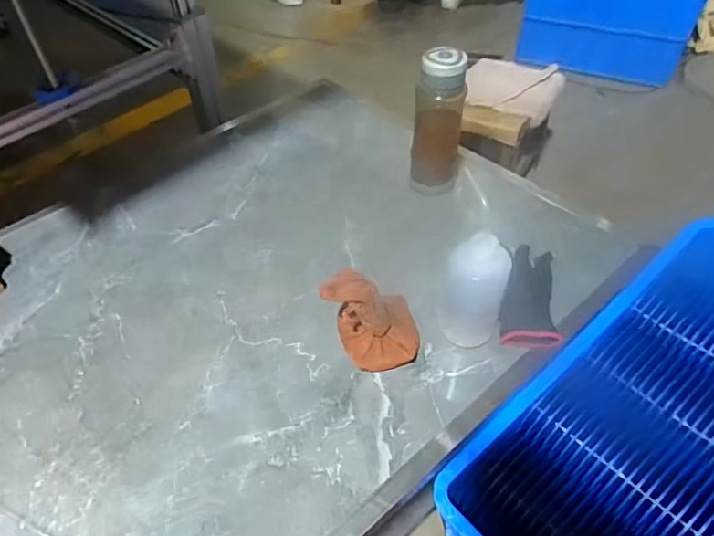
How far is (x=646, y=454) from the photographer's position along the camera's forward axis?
2.297 ft

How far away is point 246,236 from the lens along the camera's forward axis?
0.851 meters

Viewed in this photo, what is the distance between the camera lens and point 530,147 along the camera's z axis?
1680 mm

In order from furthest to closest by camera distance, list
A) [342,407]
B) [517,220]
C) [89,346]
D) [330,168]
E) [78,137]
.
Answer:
[78,137] → [330,168] → [517,220] → [89,346] → [342,407]

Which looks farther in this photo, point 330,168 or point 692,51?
point 692,51

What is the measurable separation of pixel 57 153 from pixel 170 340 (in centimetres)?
152.7

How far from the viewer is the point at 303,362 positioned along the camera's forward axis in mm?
680

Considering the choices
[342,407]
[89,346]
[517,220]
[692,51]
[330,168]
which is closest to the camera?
[342,407]

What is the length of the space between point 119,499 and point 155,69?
94.4 centimetres

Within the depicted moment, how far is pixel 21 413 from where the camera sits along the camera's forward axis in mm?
627

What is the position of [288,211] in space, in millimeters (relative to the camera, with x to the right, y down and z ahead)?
(-119, -97, 890)

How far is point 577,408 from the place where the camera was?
0.730 metres

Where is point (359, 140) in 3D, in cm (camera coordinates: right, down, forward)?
(0.2, -24.8, 102.2)

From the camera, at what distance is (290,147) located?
1.017 meters

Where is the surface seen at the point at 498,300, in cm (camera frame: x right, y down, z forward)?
(17.1, 4.1, 63.9)

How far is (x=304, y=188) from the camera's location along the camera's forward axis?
0.928 metres

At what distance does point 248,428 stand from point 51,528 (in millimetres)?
235

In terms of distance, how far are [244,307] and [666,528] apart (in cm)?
61.4

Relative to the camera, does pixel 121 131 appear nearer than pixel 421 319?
No

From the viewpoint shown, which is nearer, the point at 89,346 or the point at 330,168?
the point at 89,346

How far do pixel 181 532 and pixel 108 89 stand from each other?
3.131 feet

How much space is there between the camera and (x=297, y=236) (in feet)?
2.774

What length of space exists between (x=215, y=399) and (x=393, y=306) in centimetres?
26.1
